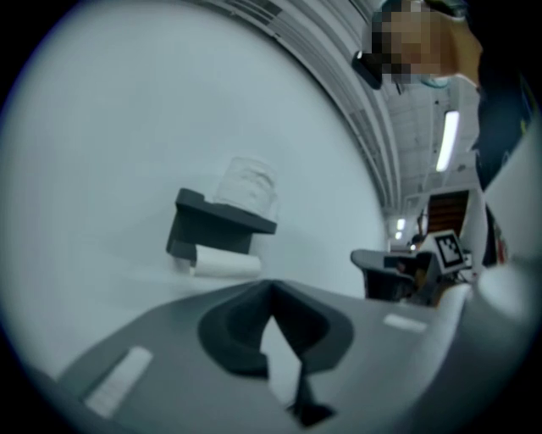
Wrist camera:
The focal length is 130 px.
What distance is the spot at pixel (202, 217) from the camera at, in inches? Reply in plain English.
The camera is separated from the spot at pixel (202, 217) by 8.7 inches.
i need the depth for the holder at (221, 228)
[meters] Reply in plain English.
The depth of the holder at (221, 228) is 0.248 meters.
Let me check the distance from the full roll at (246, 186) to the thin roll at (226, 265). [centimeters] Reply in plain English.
The actual distance between the full roll at (246, 186) and the thin roll at (226, 265) is close to 12.1 centimeters.
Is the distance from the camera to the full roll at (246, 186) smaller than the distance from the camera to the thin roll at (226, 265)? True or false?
False.
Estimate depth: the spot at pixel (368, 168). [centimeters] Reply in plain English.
The spot at pixel (368, 168) appears at a camera distance of 171.7 centimeters.
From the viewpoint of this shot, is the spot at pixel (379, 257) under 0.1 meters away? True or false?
False.
